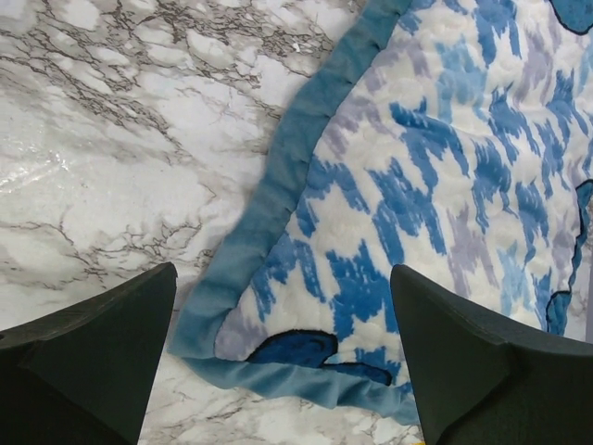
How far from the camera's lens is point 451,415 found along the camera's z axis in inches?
3.61

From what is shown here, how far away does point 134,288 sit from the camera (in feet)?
0.373

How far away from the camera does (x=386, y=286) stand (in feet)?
0.896

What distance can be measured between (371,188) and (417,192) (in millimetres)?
38

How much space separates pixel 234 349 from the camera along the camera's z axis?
272 mm

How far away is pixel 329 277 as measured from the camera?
0.890 ft

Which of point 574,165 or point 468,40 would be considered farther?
point 574,165

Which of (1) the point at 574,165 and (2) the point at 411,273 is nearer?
(2) the point at 411,273

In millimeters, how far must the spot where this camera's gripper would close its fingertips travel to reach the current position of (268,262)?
139

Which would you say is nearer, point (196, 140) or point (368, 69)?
point (196, 140)

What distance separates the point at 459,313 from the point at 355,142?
0.748 ft

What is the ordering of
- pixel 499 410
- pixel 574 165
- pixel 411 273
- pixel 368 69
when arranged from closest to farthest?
1. pixel 499 410
2. pixel 411 273
3. pixel 368 69
4. pixel 574 165

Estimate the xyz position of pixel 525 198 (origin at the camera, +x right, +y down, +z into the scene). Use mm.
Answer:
(220, -27, 350)

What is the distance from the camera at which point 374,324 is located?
282 millimetres

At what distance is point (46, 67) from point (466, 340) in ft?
0.950

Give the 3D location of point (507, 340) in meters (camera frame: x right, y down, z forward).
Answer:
(0.042, 0.023, 0.073)

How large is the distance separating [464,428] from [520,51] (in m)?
0.379

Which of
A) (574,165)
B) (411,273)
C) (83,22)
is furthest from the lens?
(574,165)

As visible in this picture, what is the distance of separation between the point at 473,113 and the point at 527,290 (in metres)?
0.181

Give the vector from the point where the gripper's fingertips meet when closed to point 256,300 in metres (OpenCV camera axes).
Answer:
(-0.026, 0.037, 0.127)

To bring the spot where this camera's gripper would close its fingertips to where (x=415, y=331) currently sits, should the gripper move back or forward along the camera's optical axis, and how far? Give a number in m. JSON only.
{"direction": "back", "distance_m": 0.029}

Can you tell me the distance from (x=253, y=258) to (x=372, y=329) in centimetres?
11.0

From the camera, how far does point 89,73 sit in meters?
0.250

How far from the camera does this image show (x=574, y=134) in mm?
397

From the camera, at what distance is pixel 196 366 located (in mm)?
276

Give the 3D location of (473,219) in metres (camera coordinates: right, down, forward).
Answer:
(0.150, -0.007, 0.313)

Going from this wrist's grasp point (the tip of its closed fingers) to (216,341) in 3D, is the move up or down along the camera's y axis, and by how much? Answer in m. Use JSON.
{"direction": "down", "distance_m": 0.066}
